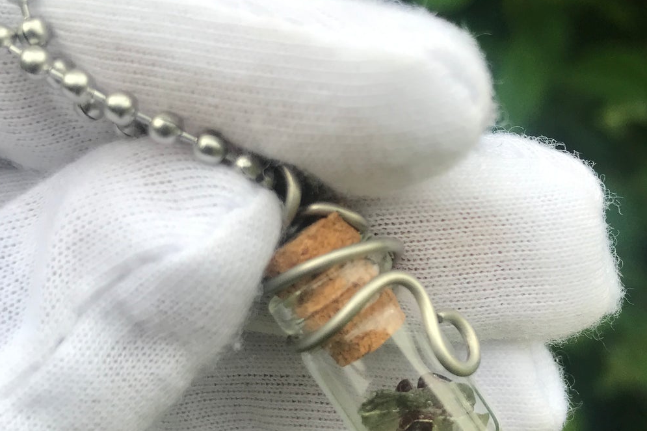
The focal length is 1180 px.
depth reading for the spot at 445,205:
116 millimeters
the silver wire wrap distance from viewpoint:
100 millimeters
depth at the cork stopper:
103 millimeters
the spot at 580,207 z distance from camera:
120 millimeters
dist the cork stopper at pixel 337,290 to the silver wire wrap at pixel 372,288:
4 millimeters
